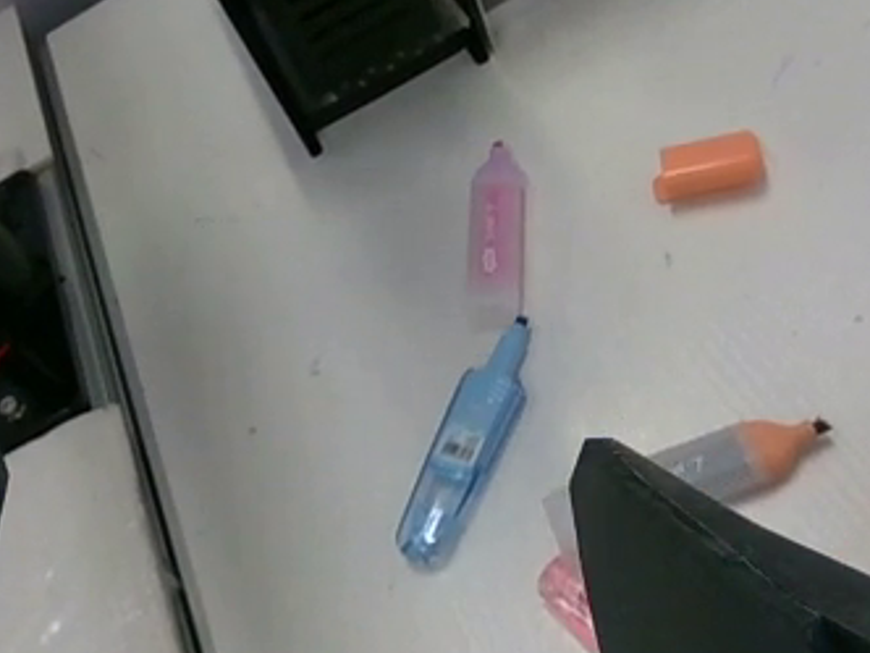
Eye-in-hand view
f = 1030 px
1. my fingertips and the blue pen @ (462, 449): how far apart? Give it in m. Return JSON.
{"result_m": 0.264}
